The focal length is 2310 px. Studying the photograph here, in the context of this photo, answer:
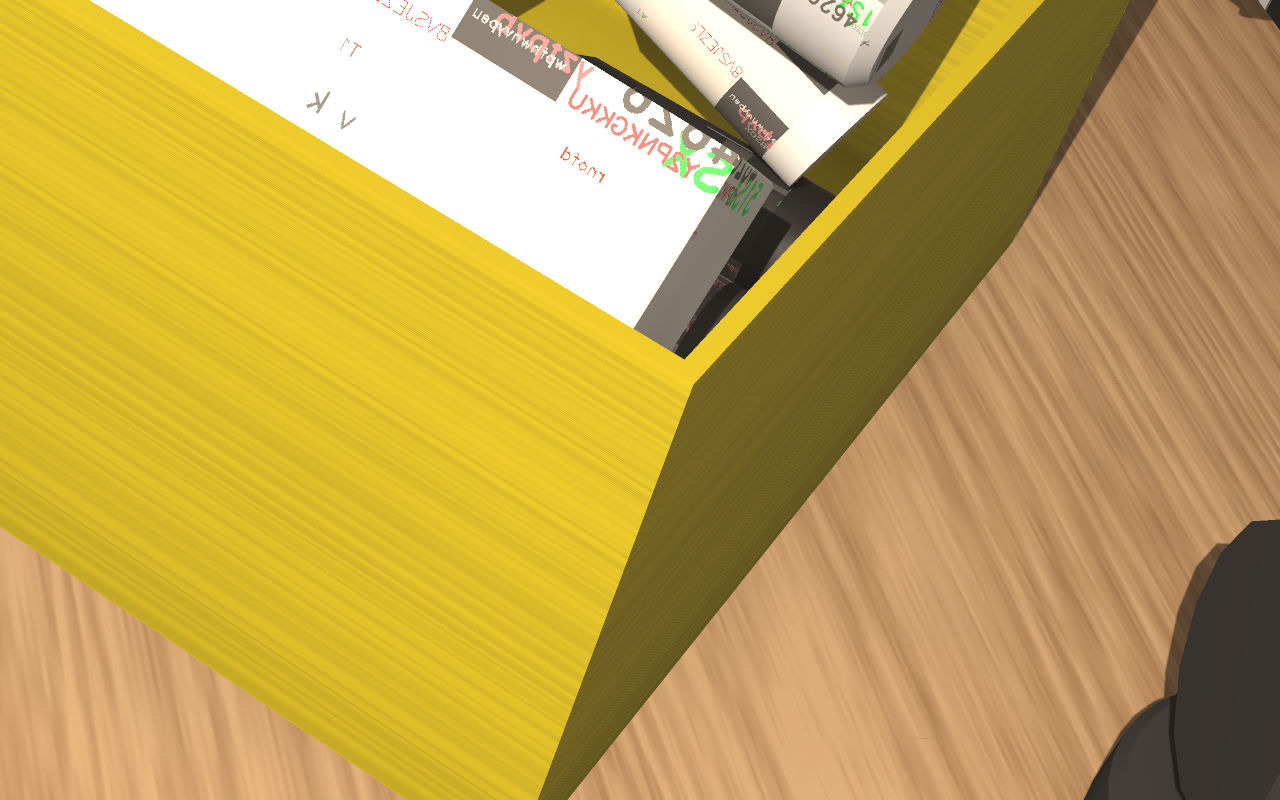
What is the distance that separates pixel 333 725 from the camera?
28.35 inches

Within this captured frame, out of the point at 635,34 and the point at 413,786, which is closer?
the point at 413,786

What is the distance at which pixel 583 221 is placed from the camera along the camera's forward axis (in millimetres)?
690

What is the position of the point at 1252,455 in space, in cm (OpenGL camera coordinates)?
(24.6, -2.2, -93.1)

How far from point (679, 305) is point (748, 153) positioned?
17.1 cm

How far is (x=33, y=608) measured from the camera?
2.419 ft

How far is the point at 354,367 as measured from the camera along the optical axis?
62.1 cm

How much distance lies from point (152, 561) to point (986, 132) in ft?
0.99

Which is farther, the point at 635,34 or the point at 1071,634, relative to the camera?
the point at 635,34

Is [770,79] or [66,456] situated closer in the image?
[66,456]

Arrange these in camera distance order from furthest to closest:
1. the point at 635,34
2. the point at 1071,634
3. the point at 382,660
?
the point at 635,34 → the point at 1071,634 → the point at 382,660

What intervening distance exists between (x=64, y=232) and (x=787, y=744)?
0.29 meters

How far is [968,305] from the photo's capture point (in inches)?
37.49

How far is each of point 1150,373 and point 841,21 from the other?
25.9 cm

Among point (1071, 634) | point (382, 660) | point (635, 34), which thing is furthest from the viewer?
point (635, 34)

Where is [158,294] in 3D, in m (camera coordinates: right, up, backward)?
(-0.135, 0.030, -0.647)

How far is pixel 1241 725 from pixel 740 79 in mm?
300

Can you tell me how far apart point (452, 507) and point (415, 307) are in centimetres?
6.5

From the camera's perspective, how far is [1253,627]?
69.3cm

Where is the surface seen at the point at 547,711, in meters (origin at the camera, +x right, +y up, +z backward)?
(-0.026, -0.089, -0.660)

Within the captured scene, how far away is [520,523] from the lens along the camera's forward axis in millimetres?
621

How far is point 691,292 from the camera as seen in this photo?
0.73 m

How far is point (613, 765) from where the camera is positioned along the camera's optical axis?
0.75 m
